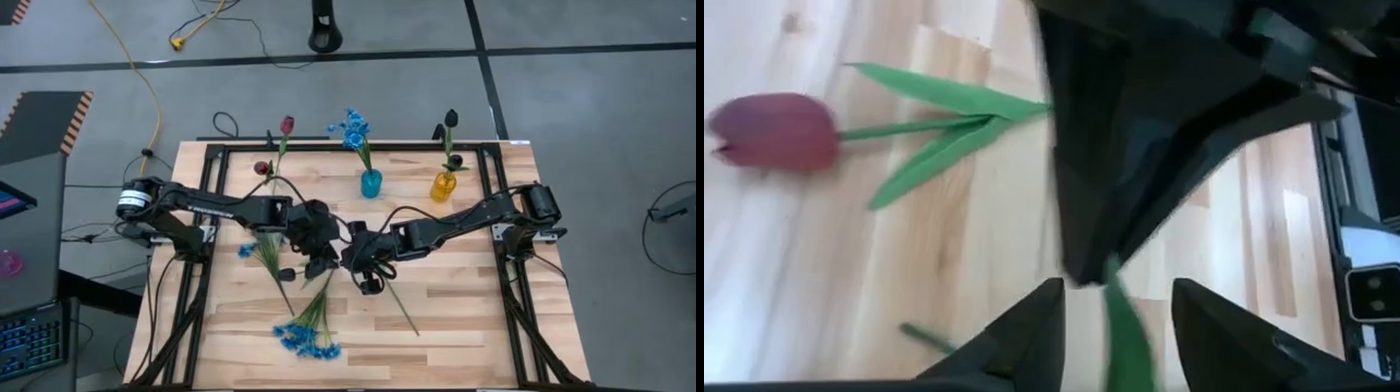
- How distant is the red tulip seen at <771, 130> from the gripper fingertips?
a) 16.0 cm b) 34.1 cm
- a)
